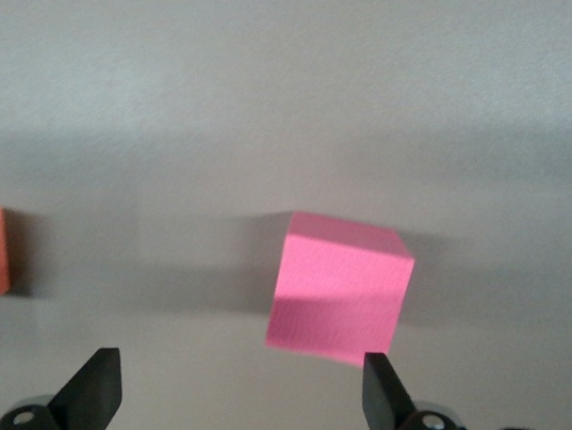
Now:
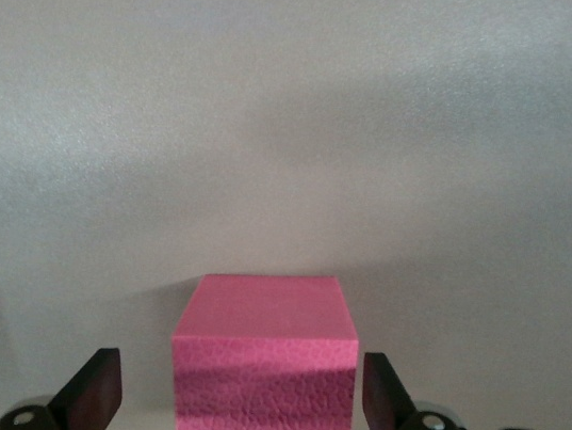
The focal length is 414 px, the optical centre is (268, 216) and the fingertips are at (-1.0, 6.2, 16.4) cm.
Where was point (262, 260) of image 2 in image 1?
[339, 209]
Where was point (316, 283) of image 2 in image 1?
[378, 234]
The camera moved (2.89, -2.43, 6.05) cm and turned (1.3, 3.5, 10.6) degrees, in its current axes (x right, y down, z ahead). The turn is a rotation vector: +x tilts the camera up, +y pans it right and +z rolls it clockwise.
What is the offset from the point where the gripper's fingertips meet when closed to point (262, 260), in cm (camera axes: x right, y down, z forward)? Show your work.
In image 1: (339, 209)
Lens distortion: small
With the camera's turn undone = (339, 209) rotated by (-1.3, -3.5, -10.6) degrees = (312, 208)
Shift in y = 208 - 260 = -52 px
Pixels from centre = 208 - 216 = -8 px
Depth = (focal length · move down - pixels from centre · move ahead) / shift = (414 · (-2.43) - (-8) · 6.05) / (-52) = (-1006.02 - (-48.4)) / (-52) = -957.62 / (-52) = 18.4 cm
Right of the camera = (x - centre x) · depth / focal length = (262 - 268) · 18.4 / 414 = -0.3 cm
Down from the camera = (y - centre y) · depth / focal length = (260 - 216) · 18.4 / 414 = 2.0 cm
From the fingertips = (right, down, depth) - fingertips = (-0.3, 2.0, 18.4) - (-1.0, 6.2, 16.4) = (0.7, -4.2, 2.0) cm
Would the fingertips close on that exact spot? no
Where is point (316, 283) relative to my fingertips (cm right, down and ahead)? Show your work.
In image 1: (378, 234)
Lens distortion: small
With the camera's turn undone = (378, 234) rotated by (-1.3, -3.5, -10.6) degrees = (354, 225)
Shift in y = 225 - 283 = -58 px
Pixels from centre = 225 - 216 = 9 px
Depth = (focal length · move down - pixels from centre · move ahead) / shift = (414 · (-2.43) - 9 · 6.05) / (-58) = (-1006.02 - 54.45) / (-58) = -1060.47 / (-58) = 18.3 cm
Right of the camera = (x - centre x) · depth / focal length = (316 - 268) · 18.3 / 414 = 2.1 cm
Down from the camera = (y - centre y) · depth / focal length = (283 - 216) · 18.3 / 414 = 3.0 cm
From the fingertips = (right, down, depth) - fingertips = (2.1, 3.0, 18.3) - (-1.0, 6.2, 16.4) = (3.1, -3.2, 1.9) cm
Would the fingertips close on that exact spot? no
